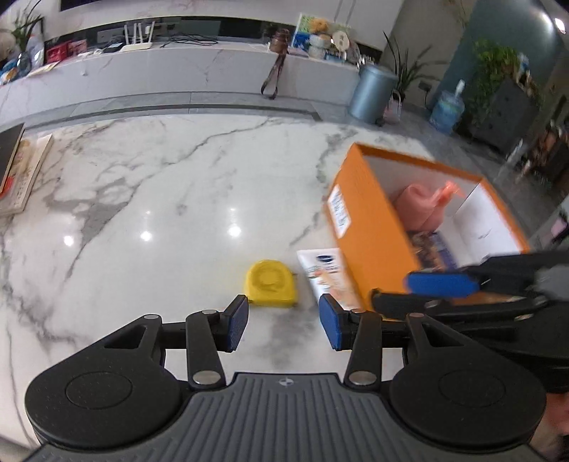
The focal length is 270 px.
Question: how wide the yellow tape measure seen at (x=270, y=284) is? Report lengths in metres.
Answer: 0.05 metres

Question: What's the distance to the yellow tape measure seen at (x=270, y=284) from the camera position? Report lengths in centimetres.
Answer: 27 centimetres

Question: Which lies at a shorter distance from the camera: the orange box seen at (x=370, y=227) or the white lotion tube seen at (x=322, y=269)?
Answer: The orange box

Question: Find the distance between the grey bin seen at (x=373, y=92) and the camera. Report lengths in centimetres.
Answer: 147 centimetres

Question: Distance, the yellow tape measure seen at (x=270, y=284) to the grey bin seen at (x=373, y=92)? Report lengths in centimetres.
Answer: 167 centimetres

